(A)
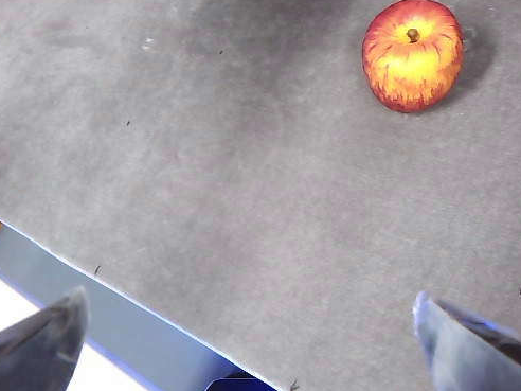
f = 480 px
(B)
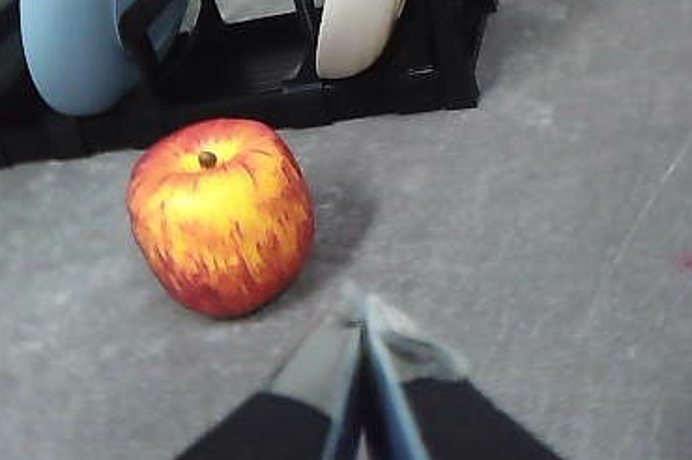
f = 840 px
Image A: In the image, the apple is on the right.
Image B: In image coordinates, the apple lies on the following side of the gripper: left.
